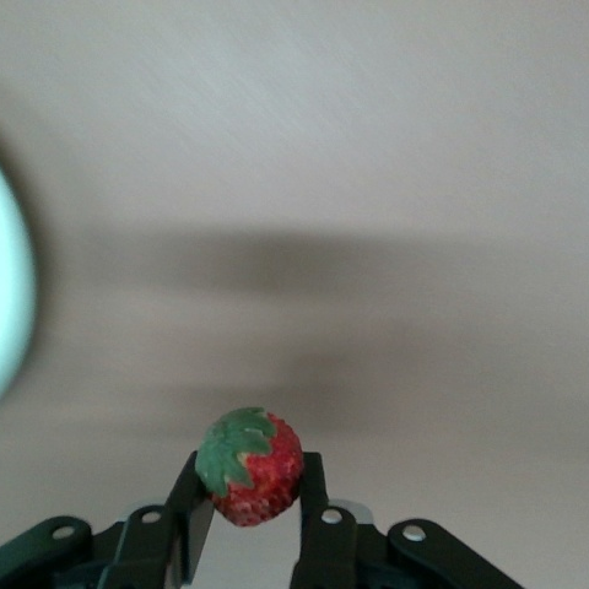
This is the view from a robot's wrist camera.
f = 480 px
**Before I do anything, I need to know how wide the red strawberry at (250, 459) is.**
about 3.1 centimetres

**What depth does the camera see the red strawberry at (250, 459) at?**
about 13.1 centimetres

